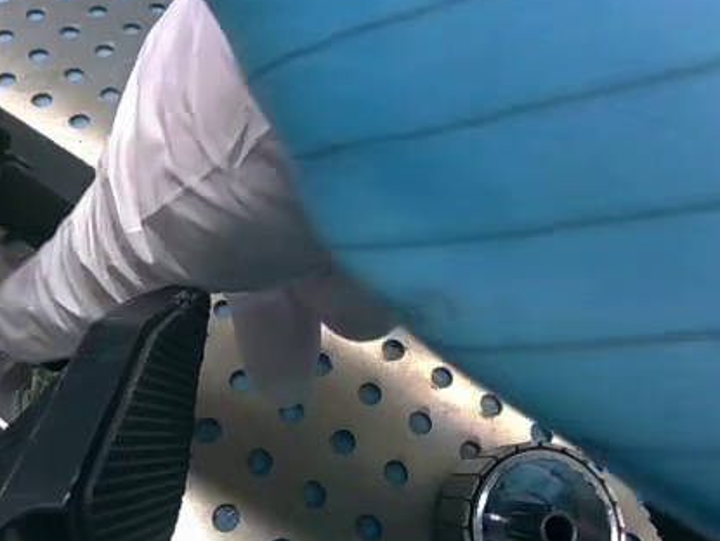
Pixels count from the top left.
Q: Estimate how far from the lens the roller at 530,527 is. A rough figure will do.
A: 17 cm or so.
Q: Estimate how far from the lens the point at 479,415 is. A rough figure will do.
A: 20 cm or so.
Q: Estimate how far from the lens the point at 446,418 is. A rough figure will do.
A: 20 cm or so.
